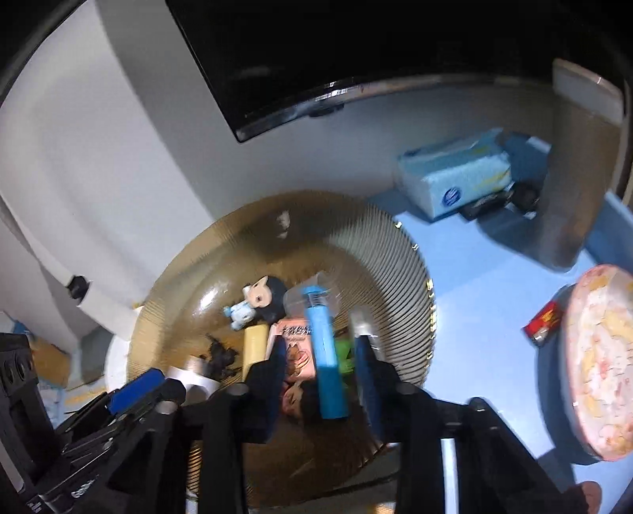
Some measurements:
Prompt: What is the depth value of the surface at x=334, y=271?
Response: I'd say 242 millimeters.

Prompt: Please tell me the depth of the surface at x=133, y=142 as seen from the camera.
Response: About 175 millimeters.

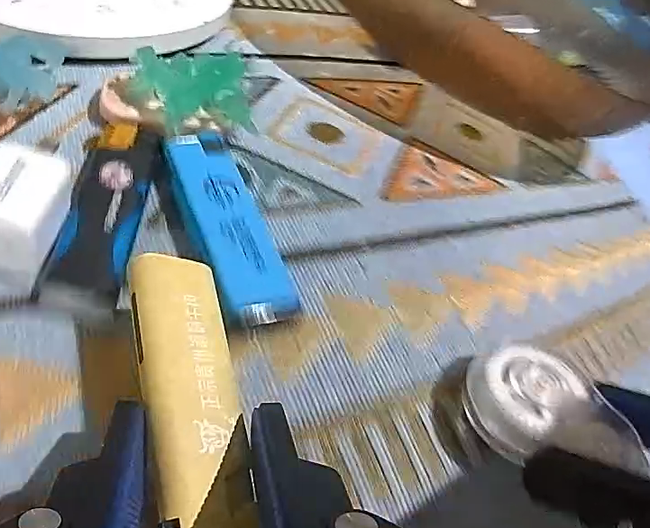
Prompt: What is the depth value of the surface at x=525, y=360?
Response: I'd say 176 millimeters.

Prompt: Please tell me the depth of the surface at x=441, y=399 as seen from the camera.
Response: About 176 millimeters.

